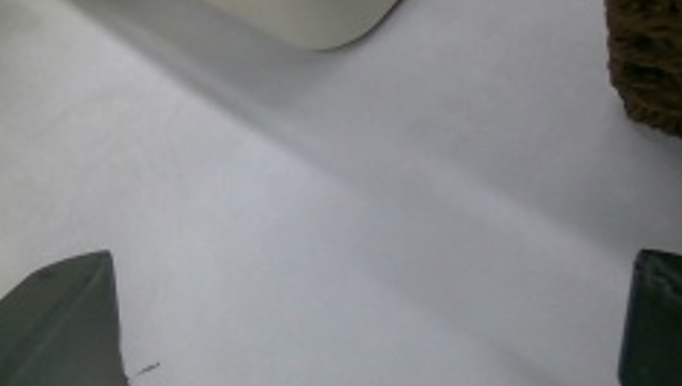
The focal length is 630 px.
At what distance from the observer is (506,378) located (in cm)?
14.9

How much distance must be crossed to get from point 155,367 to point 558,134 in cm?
13.5

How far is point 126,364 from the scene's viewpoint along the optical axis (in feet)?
0.625

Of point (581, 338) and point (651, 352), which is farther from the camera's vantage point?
point (581, 338)

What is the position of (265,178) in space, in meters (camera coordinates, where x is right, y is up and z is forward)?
(-0.025, 0.004, 0.207)

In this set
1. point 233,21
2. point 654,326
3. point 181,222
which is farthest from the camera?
point 233,21

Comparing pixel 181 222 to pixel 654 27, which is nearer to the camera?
pixel 654 27

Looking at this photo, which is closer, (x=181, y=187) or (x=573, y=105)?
(x=573, y=105)

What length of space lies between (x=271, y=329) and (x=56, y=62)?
0.180 metres

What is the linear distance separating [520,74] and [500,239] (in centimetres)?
5.5

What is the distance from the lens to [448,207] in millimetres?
177

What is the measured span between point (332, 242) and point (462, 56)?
7.2 cm

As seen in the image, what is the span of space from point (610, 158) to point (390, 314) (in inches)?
2.79

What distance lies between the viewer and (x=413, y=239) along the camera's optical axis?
0.176 meters

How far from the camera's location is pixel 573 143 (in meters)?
0.174

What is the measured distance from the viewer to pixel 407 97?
202 mm

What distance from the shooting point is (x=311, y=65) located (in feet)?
0.735

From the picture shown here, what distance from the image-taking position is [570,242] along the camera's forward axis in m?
0.161

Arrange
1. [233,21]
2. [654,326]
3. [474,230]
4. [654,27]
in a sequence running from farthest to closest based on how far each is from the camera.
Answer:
[233,21] → [474,230] → [654,27] → [654,326]

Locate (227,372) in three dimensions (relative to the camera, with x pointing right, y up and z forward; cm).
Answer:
(-3.2, -5.2, 17.6)

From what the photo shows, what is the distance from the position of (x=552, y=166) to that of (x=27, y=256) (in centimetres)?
18.6

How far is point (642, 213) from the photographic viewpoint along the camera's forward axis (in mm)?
158

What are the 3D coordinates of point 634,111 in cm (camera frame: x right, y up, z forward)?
(7.6, 2.1, 16.8)
